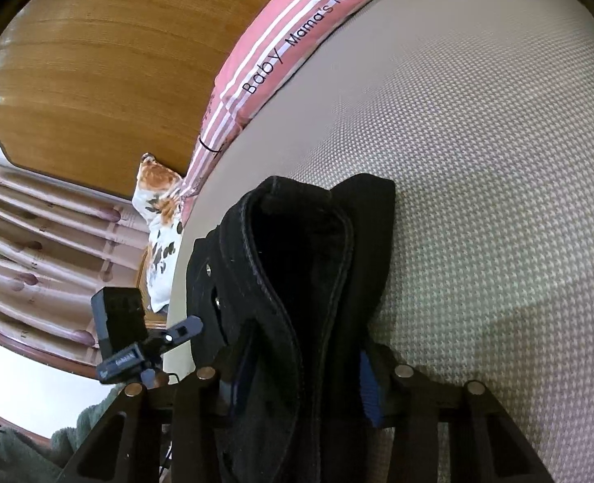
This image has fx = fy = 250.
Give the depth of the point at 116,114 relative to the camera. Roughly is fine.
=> ~0.59 m
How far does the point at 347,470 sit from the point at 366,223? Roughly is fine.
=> ~0.11 m
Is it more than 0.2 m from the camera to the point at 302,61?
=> Yes
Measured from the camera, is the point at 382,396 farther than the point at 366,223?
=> No
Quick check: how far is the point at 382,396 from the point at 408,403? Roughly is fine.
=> ~0.01 m
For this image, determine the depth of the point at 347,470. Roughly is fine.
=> ~0.07 m
